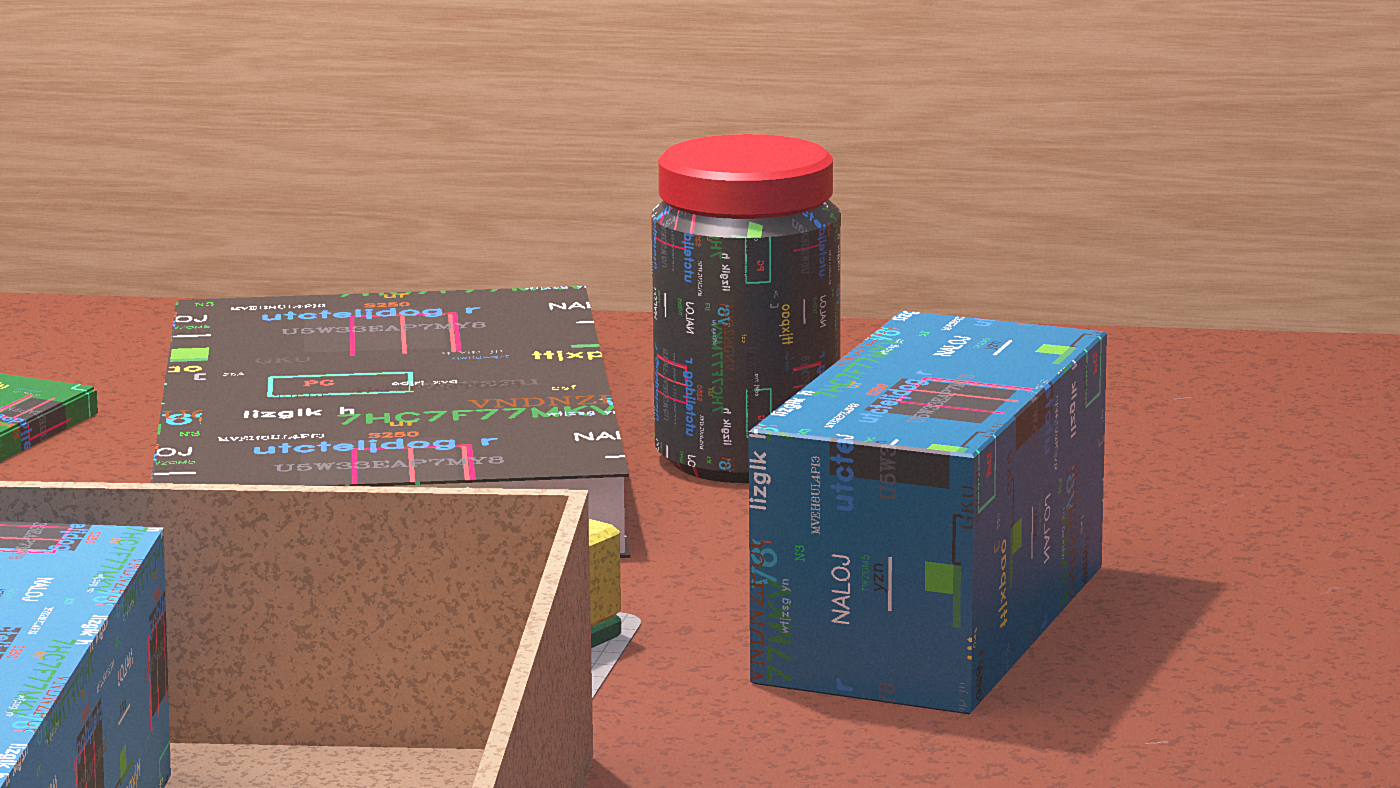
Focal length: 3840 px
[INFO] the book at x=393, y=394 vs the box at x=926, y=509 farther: book
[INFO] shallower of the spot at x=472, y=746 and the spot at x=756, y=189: spot at x=472, y=746
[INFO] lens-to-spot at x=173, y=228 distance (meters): 1.59
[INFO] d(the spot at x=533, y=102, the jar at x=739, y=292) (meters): 0.35
